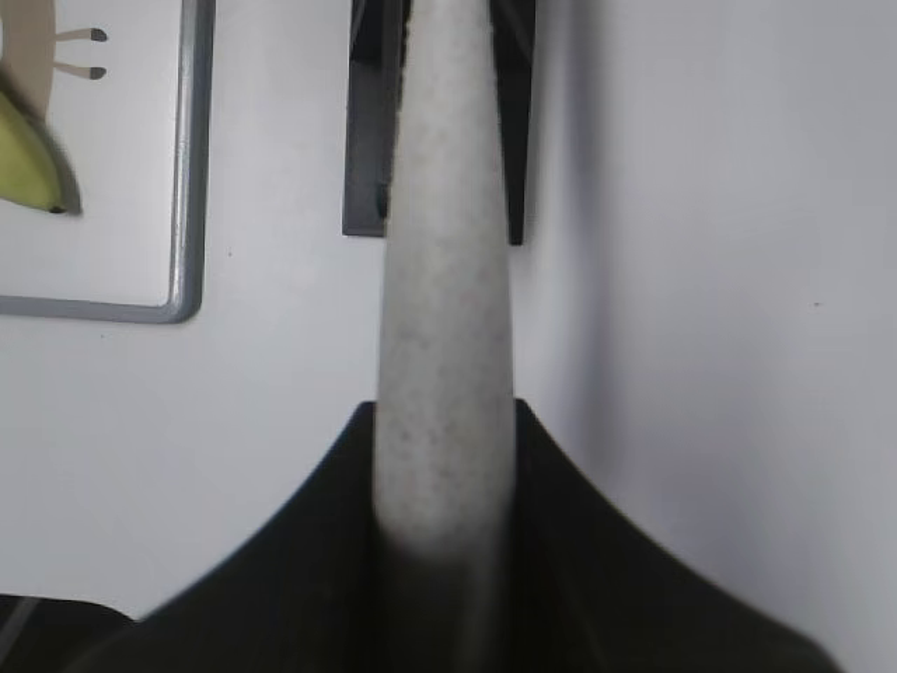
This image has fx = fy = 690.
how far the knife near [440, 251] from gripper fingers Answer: 0.048 metres
